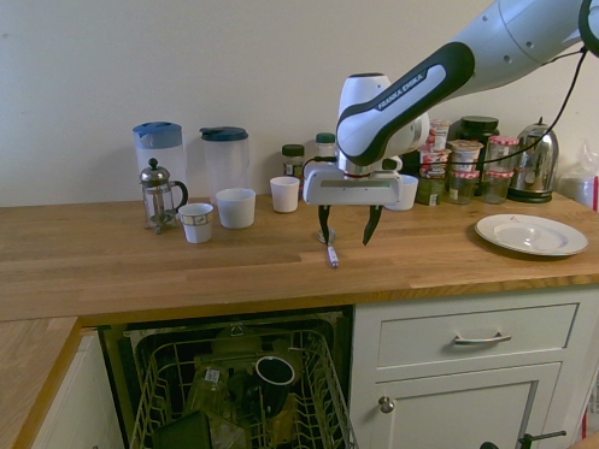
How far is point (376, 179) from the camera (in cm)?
96.3
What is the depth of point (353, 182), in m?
0.961
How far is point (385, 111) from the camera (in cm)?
73.0
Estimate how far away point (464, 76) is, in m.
0.651
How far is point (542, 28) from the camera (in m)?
0.589
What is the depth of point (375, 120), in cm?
74.4
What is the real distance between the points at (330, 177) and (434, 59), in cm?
33.1
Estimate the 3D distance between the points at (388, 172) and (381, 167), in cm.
2.4
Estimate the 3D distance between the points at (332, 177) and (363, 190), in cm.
7.2
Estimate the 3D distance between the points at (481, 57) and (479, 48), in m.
0.011
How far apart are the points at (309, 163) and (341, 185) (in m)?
0.079
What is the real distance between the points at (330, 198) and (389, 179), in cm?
12.3
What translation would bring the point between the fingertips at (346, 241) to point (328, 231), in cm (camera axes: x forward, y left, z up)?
-2.9, 4.1, 2.0
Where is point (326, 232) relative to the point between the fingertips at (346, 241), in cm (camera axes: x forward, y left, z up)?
-2.8, 4.6, 1.7
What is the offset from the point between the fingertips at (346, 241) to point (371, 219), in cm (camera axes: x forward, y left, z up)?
-3.3, -5.0, 4.5
